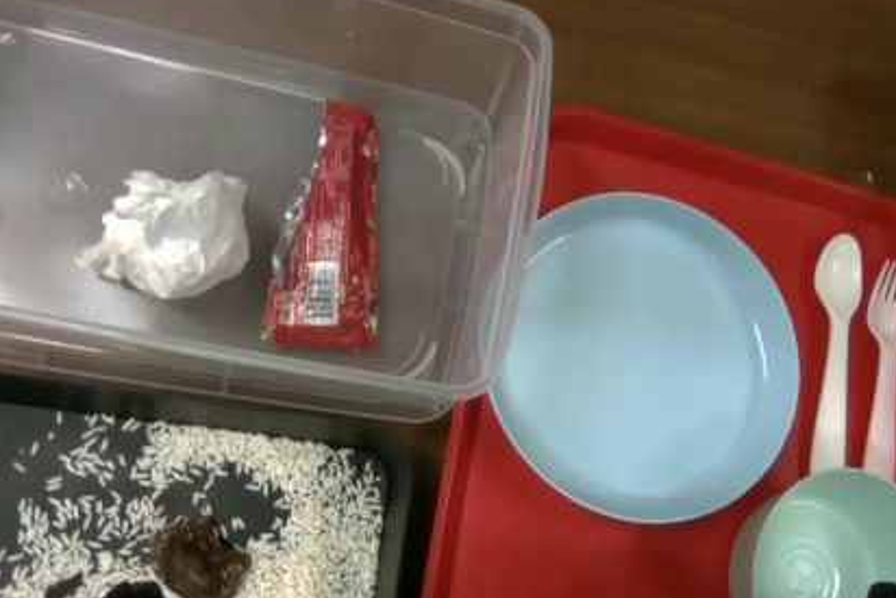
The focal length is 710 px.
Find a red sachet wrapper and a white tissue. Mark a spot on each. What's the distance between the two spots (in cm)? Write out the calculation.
Red sachet wrapper: at (325, 288), depth ~ 35.6 cm
White tissue: at (175, 246), depth ~ 30.9 cm
Gap in the image plane ~ 5.5 cm
Depth gap = 35.6 - 30.9 = 4.7 cm
Distance = sqrt(gap in the image plane**2 + depth gap**2) = sqrt(5.5**2 + 4.7**2) = 7.2 cm
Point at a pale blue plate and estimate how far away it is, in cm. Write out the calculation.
Pixel: (646, 388)
Edge pixels: (611, 516), (695, 212)
Apparent size = sqrt((695 - 611)**2 + (516 - 212)**2) = 315 px
Physical size ~ 18.3 cm
Depth = focal length * physical size / apparent size = 710 * 18.3 / 315 = 41.2 cm
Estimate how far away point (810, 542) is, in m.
0.397
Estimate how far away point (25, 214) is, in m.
0.342
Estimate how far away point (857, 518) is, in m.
0.395
